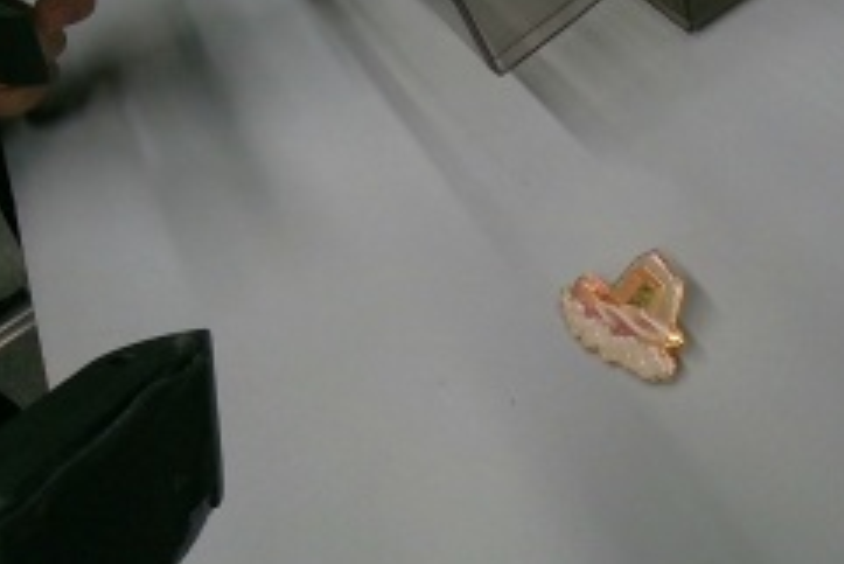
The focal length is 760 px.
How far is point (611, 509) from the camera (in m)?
0.18
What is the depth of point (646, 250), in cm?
21.3
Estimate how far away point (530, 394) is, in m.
0.20
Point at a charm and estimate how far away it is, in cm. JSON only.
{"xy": [621, 317], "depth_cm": 19.7}
